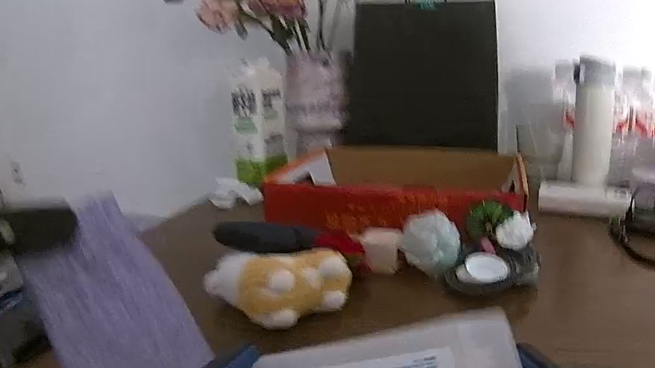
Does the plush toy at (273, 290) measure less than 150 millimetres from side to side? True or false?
true

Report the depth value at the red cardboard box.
566 millimetres

